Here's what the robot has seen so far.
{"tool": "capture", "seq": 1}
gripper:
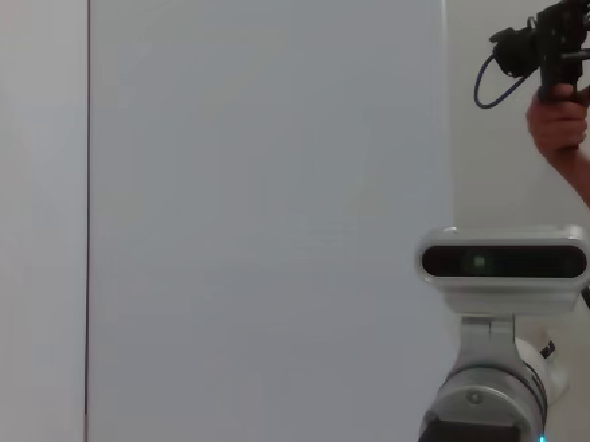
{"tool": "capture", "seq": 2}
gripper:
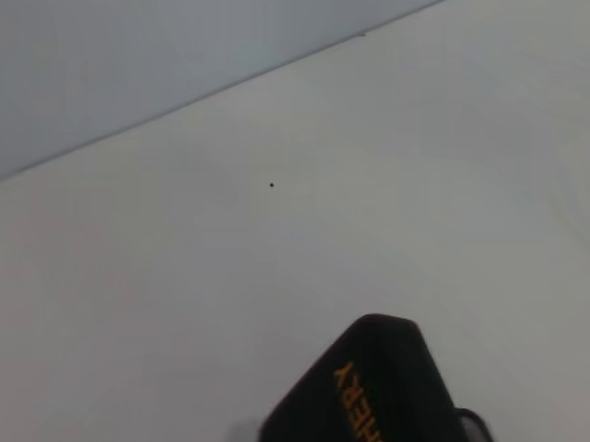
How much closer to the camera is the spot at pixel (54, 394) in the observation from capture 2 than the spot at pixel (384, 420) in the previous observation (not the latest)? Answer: 39.1 centimetres
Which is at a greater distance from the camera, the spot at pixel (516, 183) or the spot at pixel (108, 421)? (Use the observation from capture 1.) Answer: The spot at pixel (516, 183)
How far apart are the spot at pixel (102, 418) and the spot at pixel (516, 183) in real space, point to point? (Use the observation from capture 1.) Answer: ~103.4 centimetres
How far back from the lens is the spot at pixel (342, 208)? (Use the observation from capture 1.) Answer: ~81.6 centimetres
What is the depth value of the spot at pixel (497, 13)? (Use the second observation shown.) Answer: ~61.5 centimetres
